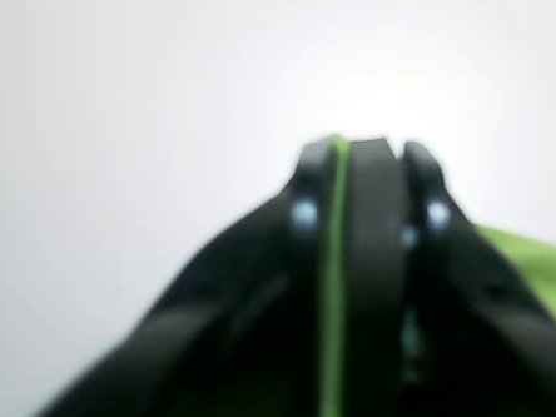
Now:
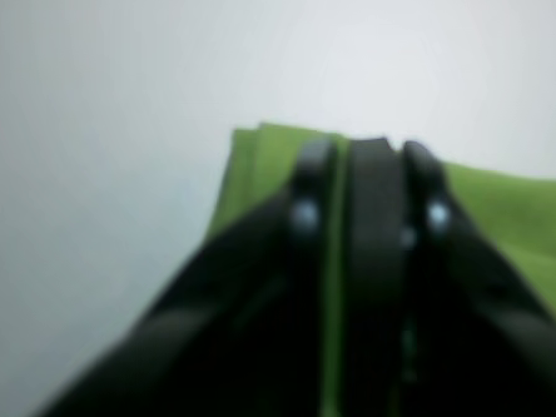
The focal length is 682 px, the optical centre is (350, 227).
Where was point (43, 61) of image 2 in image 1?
[20, 349]
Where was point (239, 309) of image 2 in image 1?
on the gripper
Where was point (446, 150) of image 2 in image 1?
out of view
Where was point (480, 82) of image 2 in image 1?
hidden
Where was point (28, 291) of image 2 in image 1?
out of view
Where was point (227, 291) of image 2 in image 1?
on the gripper
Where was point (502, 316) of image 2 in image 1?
on the gripper
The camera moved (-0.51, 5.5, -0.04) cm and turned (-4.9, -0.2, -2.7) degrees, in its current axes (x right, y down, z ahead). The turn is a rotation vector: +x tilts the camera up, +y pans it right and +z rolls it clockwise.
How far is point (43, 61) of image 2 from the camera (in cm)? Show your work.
In image 1: (20, 349)
Lens distortion: small
Corrected for the turn = (20, 349) rotated by (4.9, 0.2, 2.7) degrees = (22, 274)
Shift in y = 274 - 61 = 213 px
Pixels from centre = 274 - 227 = 47 px
Depth = (focal length × move down - pixels from centre × move ahead) / shift = (682 × 5.5 - 47 × (-0.04)) / 213 = (3751 - (-1.88)) / 213 = 3752.88 / 213 = 17.6 cm
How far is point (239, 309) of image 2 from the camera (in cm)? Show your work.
In image 1: it moves with the camera, so can't triangulate
Depth by eye ≈ 8.4 cm
